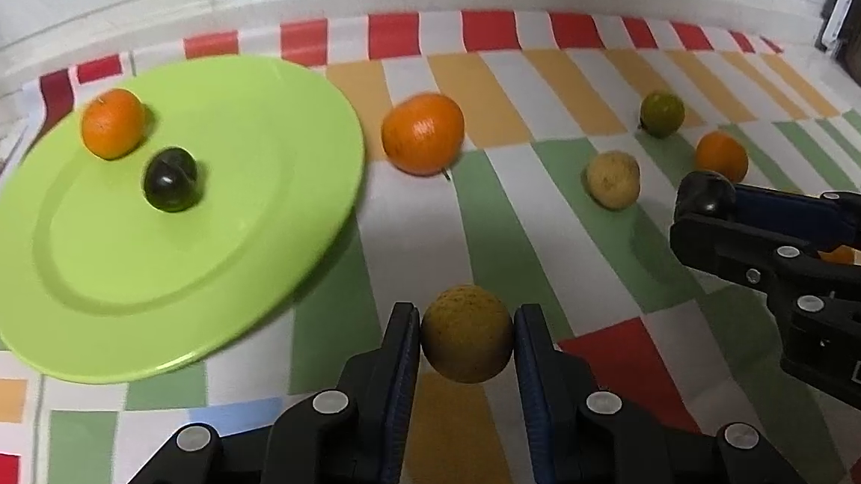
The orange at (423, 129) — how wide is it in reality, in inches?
approximately 1.5 in
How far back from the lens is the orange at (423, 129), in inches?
approximately 8.0 in
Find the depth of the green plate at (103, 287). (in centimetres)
approximately 15.1 cm
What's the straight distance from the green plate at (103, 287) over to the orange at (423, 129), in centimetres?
approximately 16.3 cm
